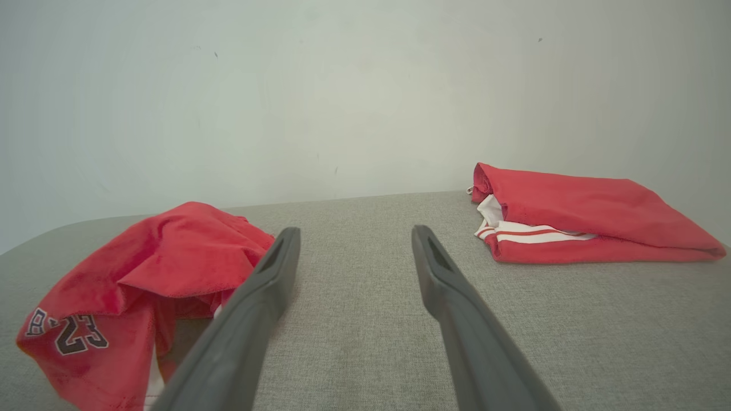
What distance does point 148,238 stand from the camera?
0.589ft

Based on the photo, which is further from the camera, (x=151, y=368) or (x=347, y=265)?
(x=347, y=265)

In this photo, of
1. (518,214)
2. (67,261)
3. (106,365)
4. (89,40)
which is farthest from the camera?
(89,40)

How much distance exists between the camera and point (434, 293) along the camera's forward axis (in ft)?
0.273

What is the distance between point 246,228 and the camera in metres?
0.236

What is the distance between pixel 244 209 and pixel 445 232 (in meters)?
0.326

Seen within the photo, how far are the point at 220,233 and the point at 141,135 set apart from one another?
58.8cm

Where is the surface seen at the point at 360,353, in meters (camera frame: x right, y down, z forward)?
(-0.004, 0.092, 0.198)

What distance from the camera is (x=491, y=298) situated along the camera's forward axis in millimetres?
227

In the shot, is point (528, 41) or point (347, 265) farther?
point (528, 41)

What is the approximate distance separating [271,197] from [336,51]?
0.330 metres

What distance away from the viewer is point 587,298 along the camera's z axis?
0.217m

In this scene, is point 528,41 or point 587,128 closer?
point 528,41

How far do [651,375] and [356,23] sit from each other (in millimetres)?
571

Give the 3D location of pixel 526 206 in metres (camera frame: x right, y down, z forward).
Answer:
(0.165, -0.020, 0.284)

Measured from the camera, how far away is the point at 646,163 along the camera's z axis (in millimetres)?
533

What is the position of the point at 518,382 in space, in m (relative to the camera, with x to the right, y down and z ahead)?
(0.031, 0.032, 0.055)

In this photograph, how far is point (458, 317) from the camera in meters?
0.072

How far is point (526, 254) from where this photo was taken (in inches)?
9.92

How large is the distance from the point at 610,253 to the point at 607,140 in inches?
16.12

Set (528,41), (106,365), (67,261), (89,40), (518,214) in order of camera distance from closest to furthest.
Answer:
(106,365) < (518,214) < (67,261) < (528,41) < (89,40)

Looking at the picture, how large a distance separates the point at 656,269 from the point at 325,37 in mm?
554

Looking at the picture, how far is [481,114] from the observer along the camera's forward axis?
0.521m
